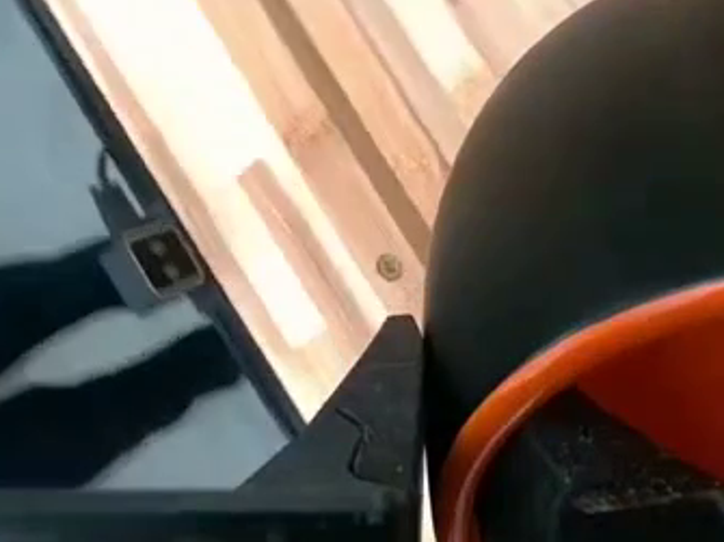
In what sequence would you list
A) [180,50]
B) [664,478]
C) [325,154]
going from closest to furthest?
[664,478], [325,154], [180,50]

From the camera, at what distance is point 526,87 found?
93mm

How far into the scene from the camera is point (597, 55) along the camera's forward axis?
85 mm

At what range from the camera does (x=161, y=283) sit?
439 mm

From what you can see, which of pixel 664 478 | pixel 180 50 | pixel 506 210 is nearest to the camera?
pixel 664 478

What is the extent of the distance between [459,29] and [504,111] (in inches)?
4.54

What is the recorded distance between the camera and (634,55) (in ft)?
0.265

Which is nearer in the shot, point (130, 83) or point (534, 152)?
point (534, 152)

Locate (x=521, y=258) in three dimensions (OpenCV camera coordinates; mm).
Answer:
(18, -1, 77)

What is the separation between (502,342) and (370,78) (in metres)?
0.155

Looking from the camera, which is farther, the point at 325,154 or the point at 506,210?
the point at 325,154

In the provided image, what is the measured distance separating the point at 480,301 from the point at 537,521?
0.024 m

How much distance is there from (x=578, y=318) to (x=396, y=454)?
0.022 meters

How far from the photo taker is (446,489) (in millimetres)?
81

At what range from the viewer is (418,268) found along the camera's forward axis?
0.223 m

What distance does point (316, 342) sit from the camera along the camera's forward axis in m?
0.459

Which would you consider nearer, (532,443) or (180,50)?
(532,443)

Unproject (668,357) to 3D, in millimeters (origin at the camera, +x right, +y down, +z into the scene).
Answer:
(57, 16, 130)

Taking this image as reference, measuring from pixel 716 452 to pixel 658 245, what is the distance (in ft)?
0.264

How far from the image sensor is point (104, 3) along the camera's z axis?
457 millimetres

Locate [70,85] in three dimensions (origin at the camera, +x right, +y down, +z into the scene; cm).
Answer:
(-21.1, -13.5, 50.4)

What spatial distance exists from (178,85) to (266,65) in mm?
245

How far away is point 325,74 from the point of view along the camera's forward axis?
22.0 cm
